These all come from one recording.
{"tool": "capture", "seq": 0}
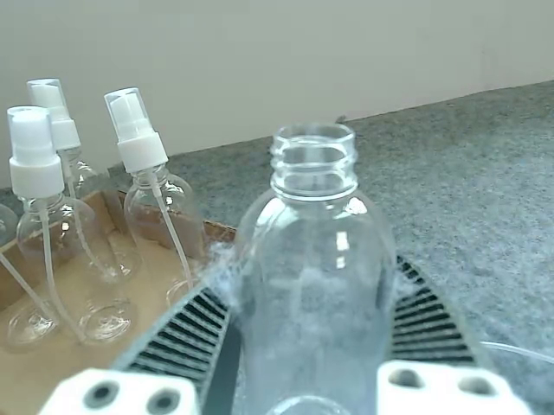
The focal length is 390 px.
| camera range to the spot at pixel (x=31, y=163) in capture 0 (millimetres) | 189 |
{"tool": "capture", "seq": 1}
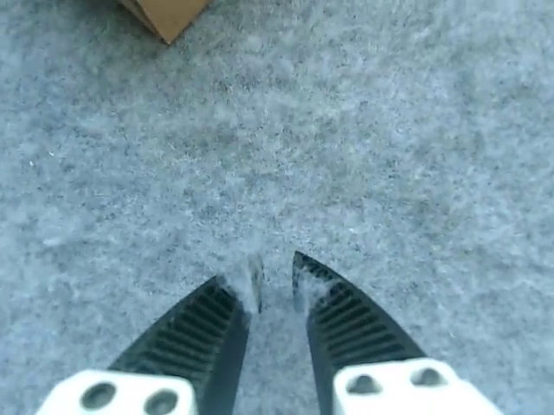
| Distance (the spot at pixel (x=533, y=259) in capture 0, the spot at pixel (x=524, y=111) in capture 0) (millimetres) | 275 |
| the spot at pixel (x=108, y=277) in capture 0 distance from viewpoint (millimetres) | 291 |
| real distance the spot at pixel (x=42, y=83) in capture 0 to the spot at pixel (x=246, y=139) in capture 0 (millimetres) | 260 |
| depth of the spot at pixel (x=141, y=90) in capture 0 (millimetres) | 411 |
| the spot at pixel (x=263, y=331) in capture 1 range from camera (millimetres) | 133 |
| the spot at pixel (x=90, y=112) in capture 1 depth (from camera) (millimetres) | 146 |
